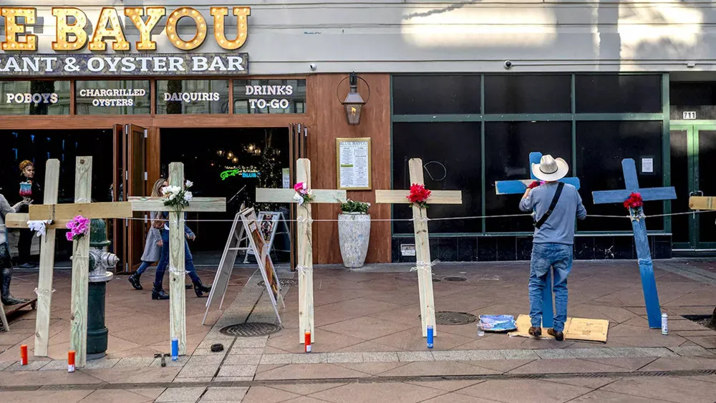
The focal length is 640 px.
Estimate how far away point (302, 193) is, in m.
6.43
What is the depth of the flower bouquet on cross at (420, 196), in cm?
644.9
